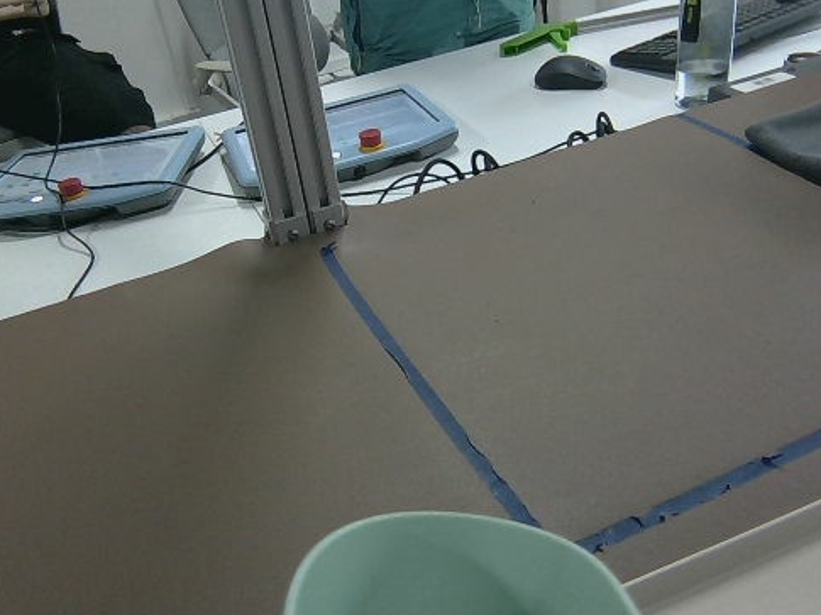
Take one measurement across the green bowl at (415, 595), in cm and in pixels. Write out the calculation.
Physical size ≈ 6.7 cm
Opposite edges: (288, 596), (627, 596)
Apparent size = 627 - 288 = 339 px
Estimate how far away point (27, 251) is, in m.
0.976
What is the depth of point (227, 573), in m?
0.391
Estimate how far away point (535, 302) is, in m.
0.556
